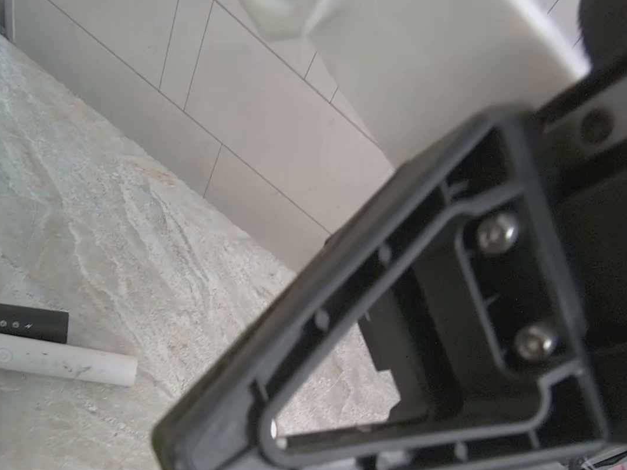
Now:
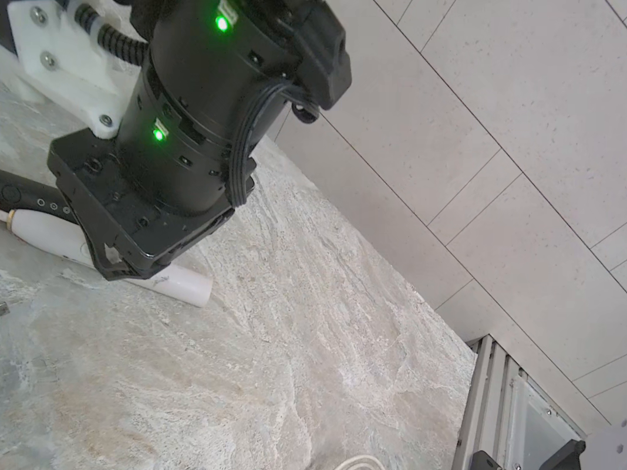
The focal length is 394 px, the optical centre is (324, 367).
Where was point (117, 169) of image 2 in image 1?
moved
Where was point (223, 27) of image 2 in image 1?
moved
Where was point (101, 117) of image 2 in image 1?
moved
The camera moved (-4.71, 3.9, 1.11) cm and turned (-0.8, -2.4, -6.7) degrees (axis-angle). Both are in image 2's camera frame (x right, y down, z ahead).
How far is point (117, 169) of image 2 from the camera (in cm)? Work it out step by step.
Match in image 1: it moved, so can't triangulate
Depth by eye: about 21.0 cm
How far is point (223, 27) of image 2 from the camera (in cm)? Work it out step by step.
Match in image 1: it moved, so can't triangulate
Depth by eye: about 15.3 cm
